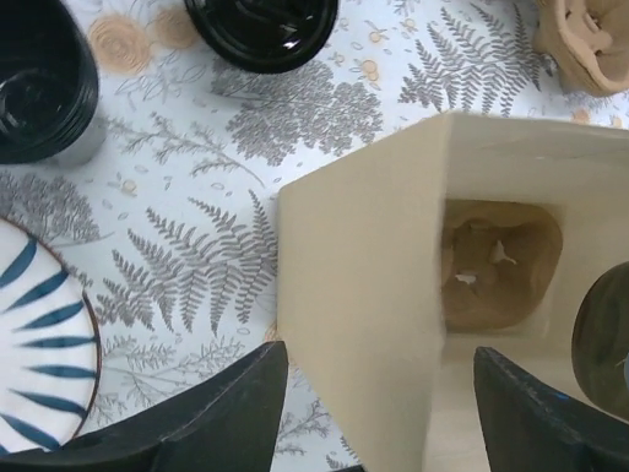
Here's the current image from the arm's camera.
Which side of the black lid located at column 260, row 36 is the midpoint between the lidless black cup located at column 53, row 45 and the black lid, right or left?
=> left
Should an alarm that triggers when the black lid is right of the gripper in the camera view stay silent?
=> yes
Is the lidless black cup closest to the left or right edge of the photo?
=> left
